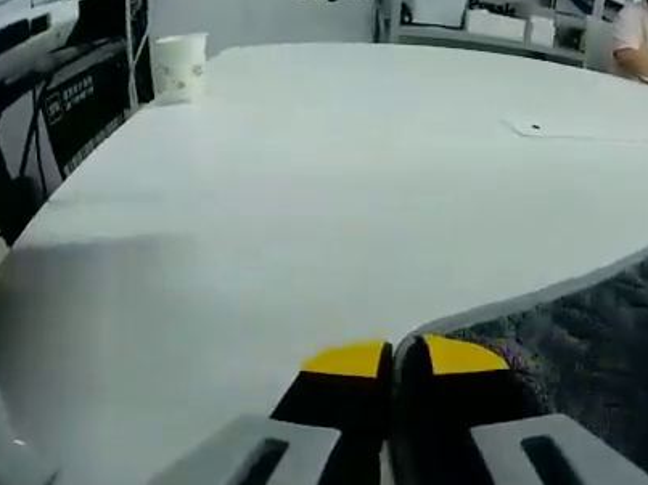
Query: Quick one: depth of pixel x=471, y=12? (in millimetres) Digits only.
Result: 1662
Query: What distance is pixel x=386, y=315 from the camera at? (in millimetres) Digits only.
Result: 143
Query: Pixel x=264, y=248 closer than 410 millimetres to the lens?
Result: Yes
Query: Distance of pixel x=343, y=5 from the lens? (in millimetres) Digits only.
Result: 1990
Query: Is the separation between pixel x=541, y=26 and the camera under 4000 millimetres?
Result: Yes
